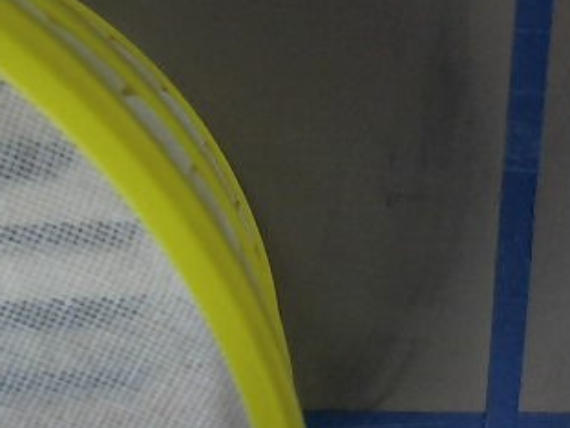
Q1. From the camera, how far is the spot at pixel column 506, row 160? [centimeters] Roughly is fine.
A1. roughly 24 cm

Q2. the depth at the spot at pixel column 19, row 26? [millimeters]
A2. roughly 116 mm

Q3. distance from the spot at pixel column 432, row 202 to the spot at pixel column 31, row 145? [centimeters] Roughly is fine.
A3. roughly 13 cm

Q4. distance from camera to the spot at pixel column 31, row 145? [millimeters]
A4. roughly 143 mm

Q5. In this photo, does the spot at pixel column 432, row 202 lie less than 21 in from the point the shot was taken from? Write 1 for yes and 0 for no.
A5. 1

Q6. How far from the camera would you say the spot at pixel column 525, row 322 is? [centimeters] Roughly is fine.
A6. roughly 25 cm

